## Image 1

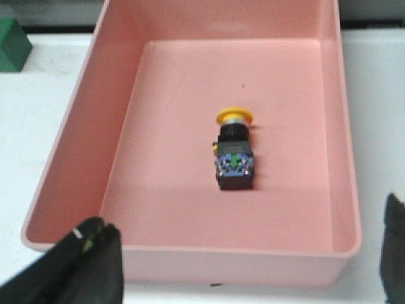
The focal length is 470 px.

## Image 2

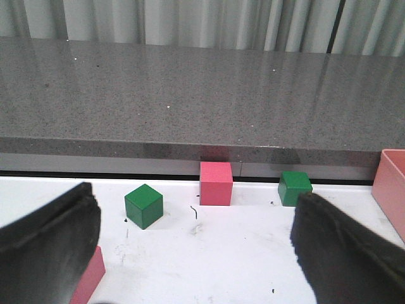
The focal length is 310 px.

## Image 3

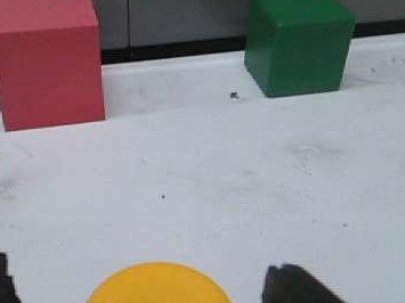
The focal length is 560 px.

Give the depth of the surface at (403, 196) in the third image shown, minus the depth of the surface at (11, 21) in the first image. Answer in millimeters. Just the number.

-282

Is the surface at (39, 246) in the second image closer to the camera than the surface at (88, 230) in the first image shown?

yes

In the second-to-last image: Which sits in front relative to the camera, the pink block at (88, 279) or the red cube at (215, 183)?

pink block

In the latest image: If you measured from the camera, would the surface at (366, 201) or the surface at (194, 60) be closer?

surface at (366, 201)

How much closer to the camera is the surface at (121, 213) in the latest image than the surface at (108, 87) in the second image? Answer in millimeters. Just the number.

528

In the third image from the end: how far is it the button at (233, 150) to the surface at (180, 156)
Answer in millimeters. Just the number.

68

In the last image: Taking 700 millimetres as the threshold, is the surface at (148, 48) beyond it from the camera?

no

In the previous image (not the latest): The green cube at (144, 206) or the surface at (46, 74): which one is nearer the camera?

green cube at (144, 206)

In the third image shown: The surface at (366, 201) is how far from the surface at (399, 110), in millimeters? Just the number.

92

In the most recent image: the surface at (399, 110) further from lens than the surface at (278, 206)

yes

